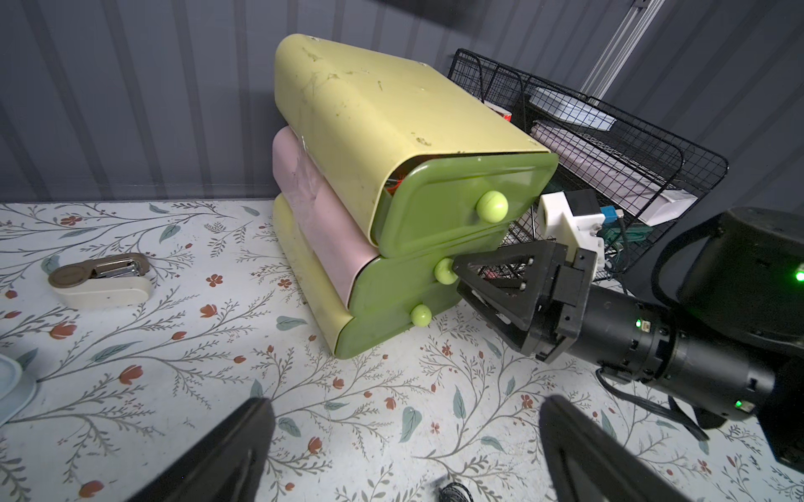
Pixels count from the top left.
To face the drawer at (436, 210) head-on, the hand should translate 25 mm right and 22 mm up.
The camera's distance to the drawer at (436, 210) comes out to 197 mm.
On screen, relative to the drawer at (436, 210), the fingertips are lower.
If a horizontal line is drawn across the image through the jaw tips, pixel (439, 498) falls below it.
